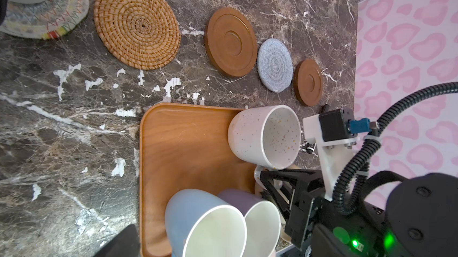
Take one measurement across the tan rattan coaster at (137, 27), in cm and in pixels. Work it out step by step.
Physical span ~ 10.4 cm
Edges: (107, 47), (166, 1)
Span in the image = sqrt((166 - 107)**2 + (47 - 1)**2) = 75 px
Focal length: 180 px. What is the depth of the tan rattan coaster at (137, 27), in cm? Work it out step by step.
Depth = focal length * physical span / span in the image = 180 * 10.4 / 75 = 25.0 cm
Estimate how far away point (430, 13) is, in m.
0.525
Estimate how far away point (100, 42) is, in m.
0.222
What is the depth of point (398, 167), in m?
0.580
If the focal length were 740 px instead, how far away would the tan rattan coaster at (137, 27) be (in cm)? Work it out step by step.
Depth = focal length * physical span / span in the image = 740 * 10.4 / 75 = 102.6 cm
